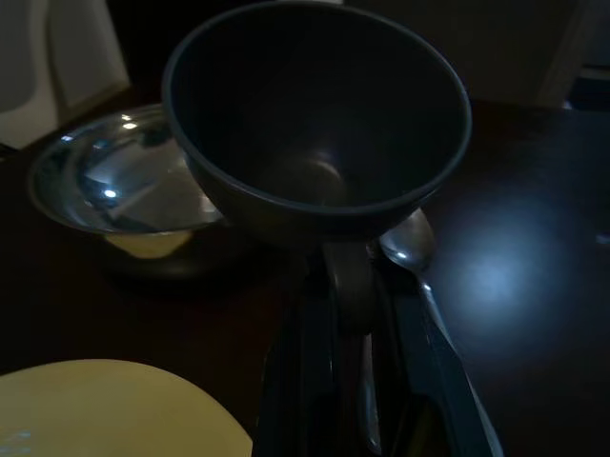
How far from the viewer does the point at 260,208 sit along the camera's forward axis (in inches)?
3.39

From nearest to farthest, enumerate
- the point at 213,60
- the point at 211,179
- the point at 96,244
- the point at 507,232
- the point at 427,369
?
the point at 427,369, the point at 211,179, the point at 213,60, the point at 96,244, the point at 507,232

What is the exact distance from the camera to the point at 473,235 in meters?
0.288

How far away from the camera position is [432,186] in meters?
0.090

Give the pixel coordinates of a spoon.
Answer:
(410,248)

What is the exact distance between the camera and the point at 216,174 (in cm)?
8.3

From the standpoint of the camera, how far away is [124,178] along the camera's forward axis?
27.4cm

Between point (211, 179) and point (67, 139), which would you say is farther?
point (67, 139)

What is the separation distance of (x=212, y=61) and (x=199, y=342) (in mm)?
156

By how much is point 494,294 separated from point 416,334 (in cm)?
19.9

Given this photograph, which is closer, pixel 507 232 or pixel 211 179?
pixel 211 179

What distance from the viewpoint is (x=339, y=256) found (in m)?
0.090

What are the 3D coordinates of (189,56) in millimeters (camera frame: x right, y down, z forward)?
(-31, -45, 102)

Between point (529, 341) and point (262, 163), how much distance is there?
0.593 feet

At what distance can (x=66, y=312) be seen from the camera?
0.234 meters

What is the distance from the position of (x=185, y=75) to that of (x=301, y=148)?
64 millimetres

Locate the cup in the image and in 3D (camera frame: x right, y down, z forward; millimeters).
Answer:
(315, 114), at (4, -43, 152)

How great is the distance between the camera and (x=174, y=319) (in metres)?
0.227

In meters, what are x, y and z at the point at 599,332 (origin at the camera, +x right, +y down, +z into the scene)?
(0.169, 0.062, 0.219)
